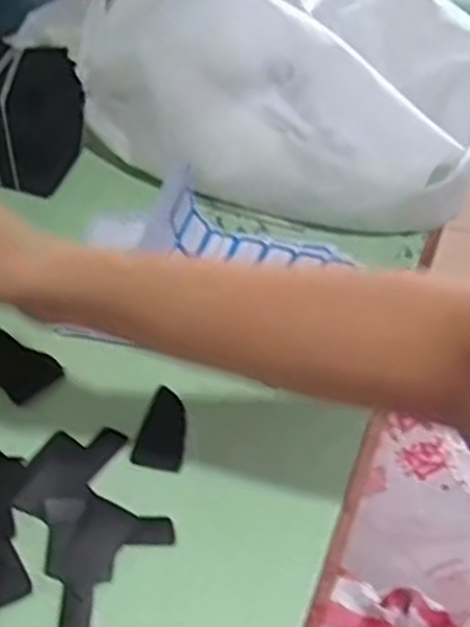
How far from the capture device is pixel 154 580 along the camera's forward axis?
1.632 ft

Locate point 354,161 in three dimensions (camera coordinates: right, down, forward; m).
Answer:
(0.090, -0.114, 0.660)

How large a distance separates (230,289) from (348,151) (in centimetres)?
27.8

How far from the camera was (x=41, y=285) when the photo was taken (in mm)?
421

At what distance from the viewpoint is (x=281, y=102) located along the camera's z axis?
647mm

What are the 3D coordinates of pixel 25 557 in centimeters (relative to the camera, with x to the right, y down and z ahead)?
(-13.6, 15.9, 49.9)

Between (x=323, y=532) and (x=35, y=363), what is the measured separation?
0.806ft

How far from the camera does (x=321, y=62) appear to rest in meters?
0.628

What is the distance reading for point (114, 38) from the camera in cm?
67.5

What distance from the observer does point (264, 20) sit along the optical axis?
0.619 metres

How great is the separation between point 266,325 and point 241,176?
284mm

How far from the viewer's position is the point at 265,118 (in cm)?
65.6

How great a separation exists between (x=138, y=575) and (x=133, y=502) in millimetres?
50

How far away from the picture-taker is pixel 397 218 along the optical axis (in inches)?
26.72

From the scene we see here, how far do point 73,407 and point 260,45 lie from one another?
0.298 m

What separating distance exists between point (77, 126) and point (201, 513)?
359 mm

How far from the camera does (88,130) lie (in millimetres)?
712

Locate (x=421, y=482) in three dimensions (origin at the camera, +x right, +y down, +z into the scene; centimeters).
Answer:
(21.0, 19.4, 92.3)
